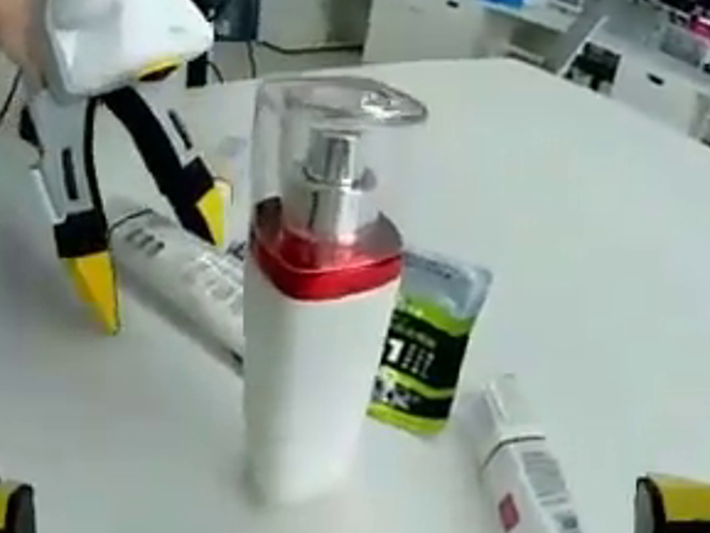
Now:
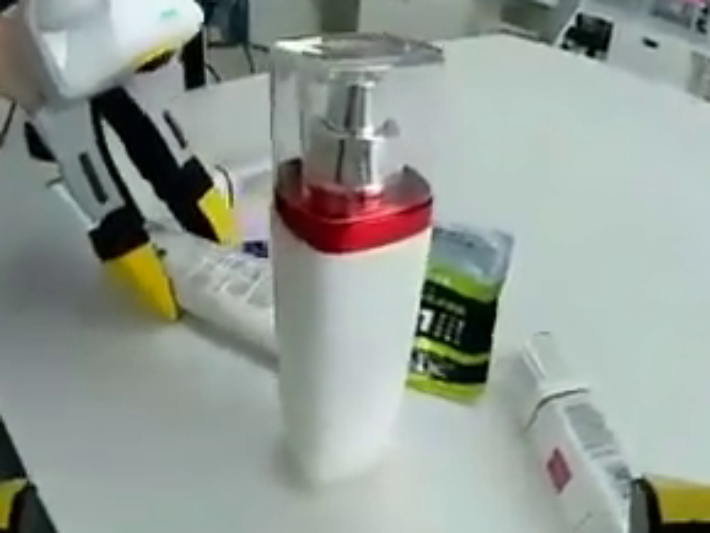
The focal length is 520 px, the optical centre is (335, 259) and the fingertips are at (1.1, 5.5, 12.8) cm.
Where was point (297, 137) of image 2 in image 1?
[277, 178]
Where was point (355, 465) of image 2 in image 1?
[312, 489]
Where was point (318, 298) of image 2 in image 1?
[284, 336]
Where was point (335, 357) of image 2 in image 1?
[298, 390]
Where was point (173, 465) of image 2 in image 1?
[138, 469]
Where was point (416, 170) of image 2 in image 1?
[390, 220]
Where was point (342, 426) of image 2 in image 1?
[302, 452]
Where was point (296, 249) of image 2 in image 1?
[266, 288]
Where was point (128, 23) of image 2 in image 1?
[137, 32]
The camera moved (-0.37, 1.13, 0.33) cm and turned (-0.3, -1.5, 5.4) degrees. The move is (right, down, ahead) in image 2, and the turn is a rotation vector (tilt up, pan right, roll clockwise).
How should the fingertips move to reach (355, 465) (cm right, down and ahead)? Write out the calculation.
In image 1: (312, 489)
Lens distortion: too large to triangulate
Depth: about 19.7 cm
Right of the camera: about 0.8 cm
Down from the camera: about 8.3 cm
Offset = (right, down, depth) - fingertips = (0.8, 8.3, 19.7) - (1.1, 5.5, 12.8) = (-0.3, 2.8, 6.9) cm
Would the fingertips close on that exact spot? no
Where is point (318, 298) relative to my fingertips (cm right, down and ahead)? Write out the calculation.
In image 1: (284, 336)
Lens distortion: small
Without the rotation = (284, 336) rotated by (0.3, 1.5, -5.4) degrees = (305, 337)
Parallax in y = 337 - 298 = 39 px
Pixels from centre = 337 - 259 = 78 px
Depth = (focal length * move down - pixels from centre * move ahead) / parallax = (520 * 1.13 - 78 * 0.33) / 39 = (587.6 - 25.74) / 39 = 561.86 / 39 = 14.4 cm
Right of the camera = (x - centre x) * depth / focal length = (318 - 335) * 14.4 / 520 = -0.5 cm
Down from the camera = (y - centre y) * depth / focal length = (298 - 259) * 14.4 / 520 = 1.1 cm
Offset = (right, down, depth) - fingertips = (-0.5, 1.1, 14.4) - (1.1, 5.5, 12.8) = (-1.6, -4.4, 1.6) cm
Would the fingertips close on that exact spot? no
